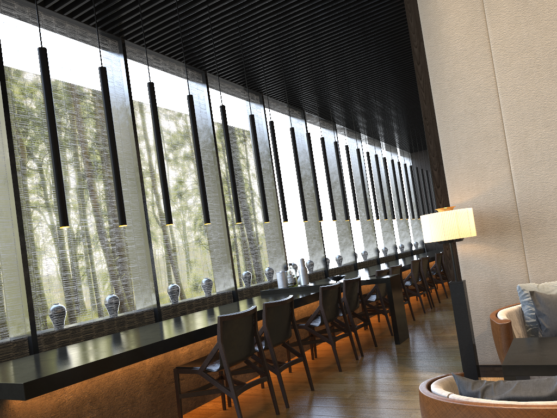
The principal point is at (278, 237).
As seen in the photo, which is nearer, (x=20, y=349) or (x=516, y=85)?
(x=516, y=85)

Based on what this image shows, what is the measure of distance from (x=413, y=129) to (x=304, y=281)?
781 cm

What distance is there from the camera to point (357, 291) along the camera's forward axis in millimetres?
5459

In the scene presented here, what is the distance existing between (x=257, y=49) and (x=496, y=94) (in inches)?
143

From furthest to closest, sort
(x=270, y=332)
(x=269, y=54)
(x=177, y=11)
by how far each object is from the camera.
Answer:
1. (x=269, y=54)
2. (x=177, y=11)
3. (x=270, y=332)

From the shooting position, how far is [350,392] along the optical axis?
389 cm

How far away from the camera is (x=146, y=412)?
143 inches

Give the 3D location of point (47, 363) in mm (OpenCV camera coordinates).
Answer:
(-1483, 811, 3093)

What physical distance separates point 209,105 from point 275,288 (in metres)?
2.77

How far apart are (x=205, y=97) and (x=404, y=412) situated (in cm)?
519

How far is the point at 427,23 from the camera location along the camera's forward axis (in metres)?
3.92

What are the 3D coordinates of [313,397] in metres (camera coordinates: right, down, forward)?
(0.29, 1.30, 3.92)

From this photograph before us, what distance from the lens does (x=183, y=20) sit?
5442mm

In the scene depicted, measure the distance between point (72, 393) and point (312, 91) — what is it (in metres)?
6.65

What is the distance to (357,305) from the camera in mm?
5461

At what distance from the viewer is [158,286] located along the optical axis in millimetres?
5612

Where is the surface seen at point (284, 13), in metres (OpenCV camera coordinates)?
(0.07, -2.60, 5.59)

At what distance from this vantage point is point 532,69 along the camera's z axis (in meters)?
3.55

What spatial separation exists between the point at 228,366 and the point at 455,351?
2.55 meters

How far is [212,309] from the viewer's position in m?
5.25

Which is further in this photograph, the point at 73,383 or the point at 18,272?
the point at 18,272

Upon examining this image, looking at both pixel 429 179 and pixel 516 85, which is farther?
pixel 429 179

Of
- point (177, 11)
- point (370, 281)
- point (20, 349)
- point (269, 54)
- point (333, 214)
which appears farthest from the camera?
point (333, 214)
